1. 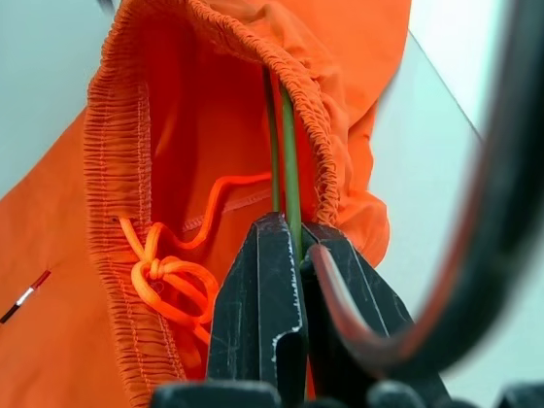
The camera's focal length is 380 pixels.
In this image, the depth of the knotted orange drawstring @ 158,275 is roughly thirteen centimetres.
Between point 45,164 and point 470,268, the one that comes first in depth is point 470,268.
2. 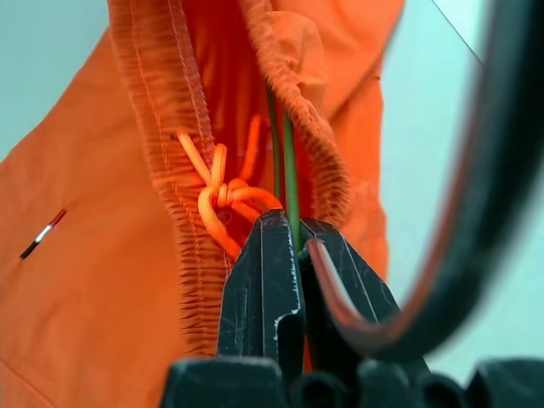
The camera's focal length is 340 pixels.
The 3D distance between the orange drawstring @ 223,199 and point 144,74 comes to six centimetres.
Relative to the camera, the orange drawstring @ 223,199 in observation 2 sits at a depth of twelve centimetres.
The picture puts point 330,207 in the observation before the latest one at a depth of ten centimetres.
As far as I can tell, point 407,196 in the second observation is twenty-four centimetres from the camera.
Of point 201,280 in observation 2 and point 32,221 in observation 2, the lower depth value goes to point 201,280 in observation 2.
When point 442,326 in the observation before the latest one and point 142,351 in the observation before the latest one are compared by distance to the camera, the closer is point 442,326 in the observation before the latest one.
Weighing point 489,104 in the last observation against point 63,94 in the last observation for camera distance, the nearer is point 489,104 in the last observation.
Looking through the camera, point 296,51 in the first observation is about twelve centimetres away.
